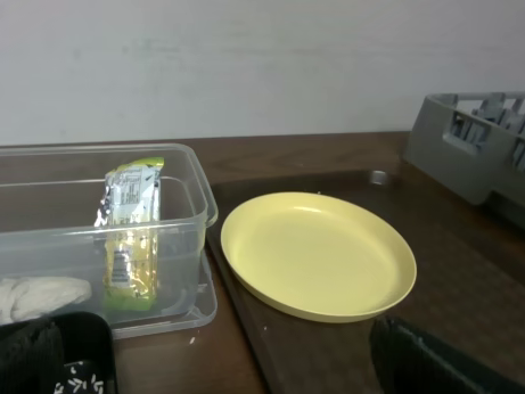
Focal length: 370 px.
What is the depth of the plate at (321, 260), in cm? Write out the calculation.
Actual size ≈ 18.0 cm
Edges: (223, 230), (412, 284)
Apparent size = √((412 − 223)² + (284 − 230)²) = 197 px
Depth = focal length × actual size / apparent size = 370 × 18.0 / 197 = 33.8 cm
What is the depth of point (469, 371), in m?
0.064
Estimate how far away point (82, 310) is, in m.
0.270
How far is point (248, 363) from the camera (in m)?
0.270
